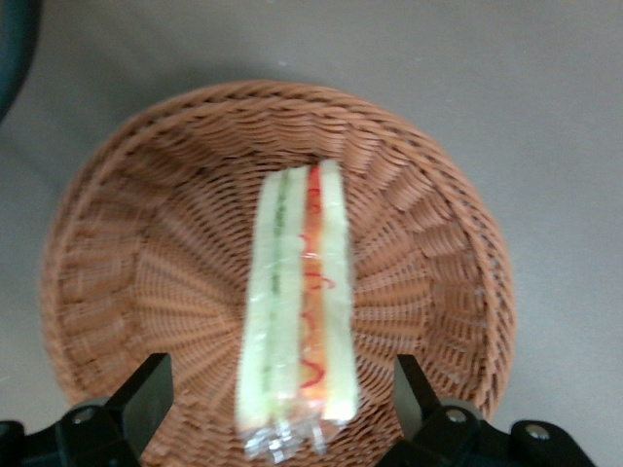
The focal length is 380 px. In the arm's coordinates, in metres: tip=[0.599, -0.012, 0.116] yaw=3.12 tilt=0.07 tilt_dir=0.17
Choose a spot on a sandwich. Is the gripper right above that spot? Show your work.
Sandwich: at (297, 311)
Where the gripper would land: (286, 359)
Offset right in the image ≈ 0.004 m
Offset up in the image ≈ 0.016 m
Image right, in the arm's axes = (cos(yaw), sin(yaw)) = (cos(3.12), sin(3.12)) = (-1.000, 0.022)
Image up, in the arm's axes = (-sin(yaw), cos(yaw)) = (-0.022, -1.000)
Move = offset right · image right + offset up · image up = 0.004 · (-1.000, 0.022) + 0.016 · (-0.022, -1.000) = (-0.004, -0.016) m
Goal = tip + move = (0.599, -0.012) + (-0.004, -0.016) = (0.595, -0.028) m
Length of the move = √((-0.004)² + (-0.016)²) = 0.016 m
Lined up (within 0.02 m)? 0.016 < 0.02, so yes
